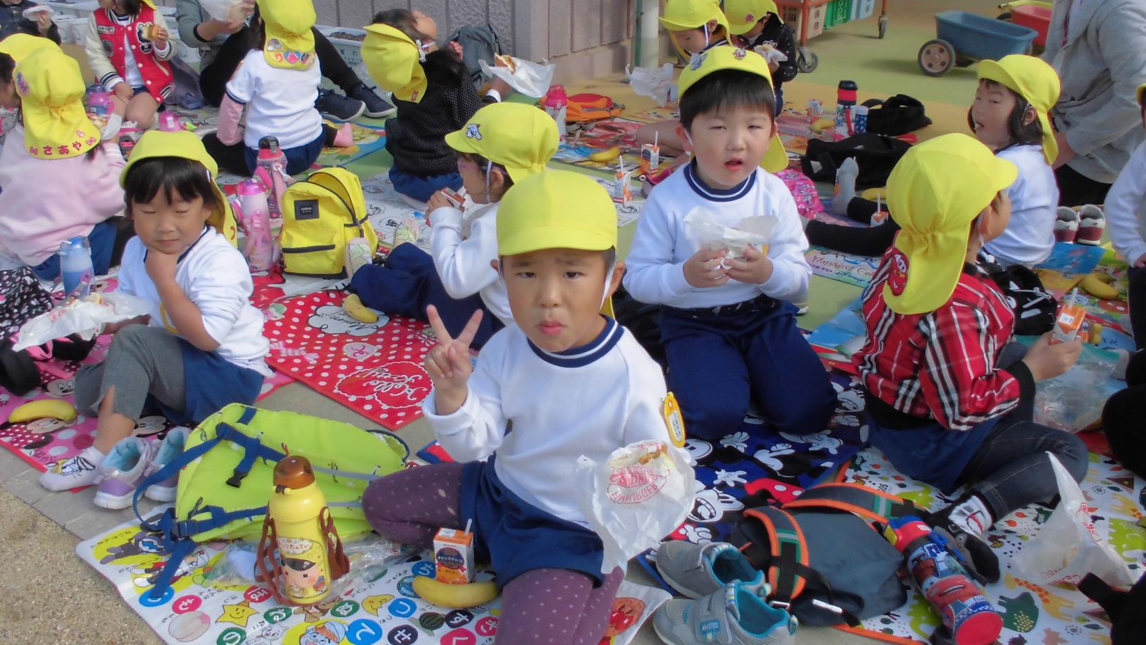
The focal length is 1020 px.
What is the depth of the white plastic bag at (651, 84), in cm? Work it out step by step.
Edges: (628, 83), (676, 84)
Physical span across the line of sight ~ 30.4 cm
Span in the image = sqrt((676 - 628)**2 + (84 - 83)**2) = 48 px
Distance from the camera = focal length * physical span / span in the image = 1020 * 30.4 / 48 = 646.0 cm
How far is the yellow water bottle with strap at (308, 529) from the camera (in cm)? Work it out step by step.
Edges: (275, 465), (327, 598)
Physical span across the line of sight ~ 34.8 cm
Span in the image = sqrt((327 - 275)**2 + (598 - 465)**2) = 143 px
Distance from the camera = focal length * physical span / span in the image = 1020 * 34.8 / 143 = 248.2 cm
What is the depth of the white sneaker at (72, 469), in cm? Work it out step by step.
Edges: (42, 486), (103, 455)
Physical span across the line of sight ~ 20.7 cm
Span in the image = sqrt((103 - 42)**2 + (486 - 455)**2) = 68 px
Distance from the camera = focal length * physical span / span in the image = 1020 * 20.7 / 68 = 310.5 cm
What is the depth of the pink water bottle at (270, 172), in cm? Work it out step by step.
Edges: (267, 136), (277, 217)
Physical span across the line of sight ~ 40.5 cm
Span in the image = sqrt((277 - 267)**2 + (217 - 136)**2) = 82 px
Distance from the camera = focal length * physical span / span in the image = 1020 * 40.5 / 82 = 503.8 cm
